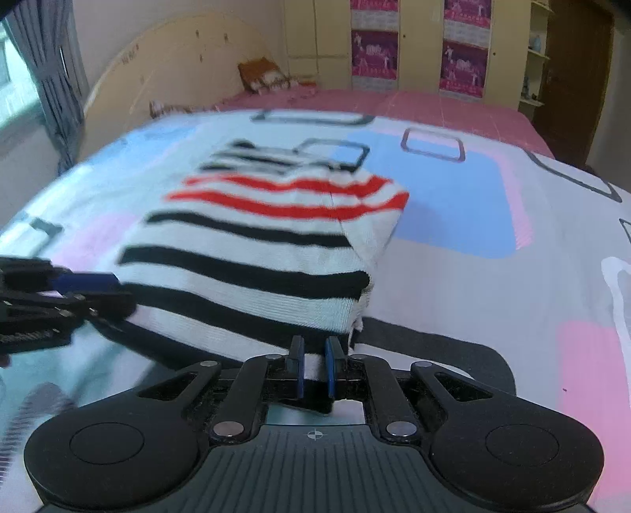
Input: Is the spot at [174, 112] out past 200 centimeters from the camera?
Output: Nope
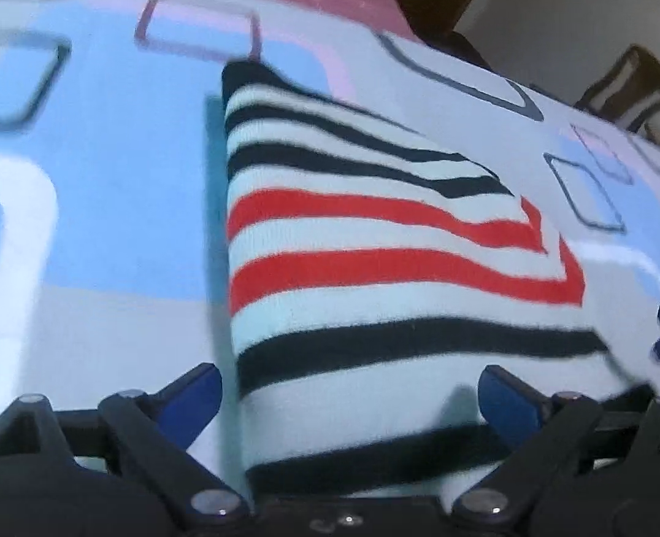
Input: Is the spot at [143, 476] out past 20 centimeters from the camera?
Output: Nope
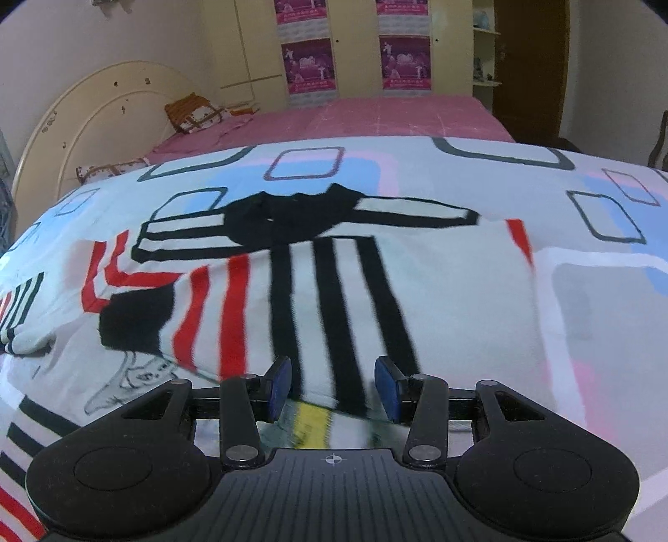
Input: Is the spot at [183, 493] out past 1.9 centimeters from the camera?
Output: Yep
